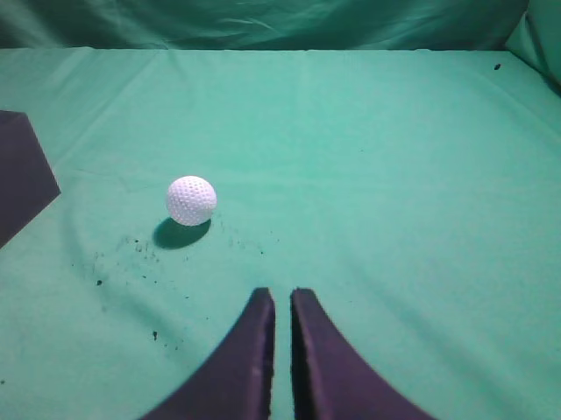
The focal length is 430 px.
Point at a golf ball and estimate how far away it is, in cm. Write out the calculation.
Position in the image: (191, 199)
Opposite edges: (166, 201), (216, 201)
Apparent size = 216 - 166 = 50 px
Actual size ~ 3.8 cm
Distance from the camera = focal length * actual size / apparent size = 430 * 3.8 / 50 = 32.7 cm
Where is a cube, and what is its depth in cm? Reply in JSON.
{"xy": [25, 179], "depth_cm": 35.1}
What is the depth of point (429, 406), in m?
0.224
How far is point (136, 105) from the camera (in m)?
0.533
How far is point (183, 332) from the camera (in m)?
0.267
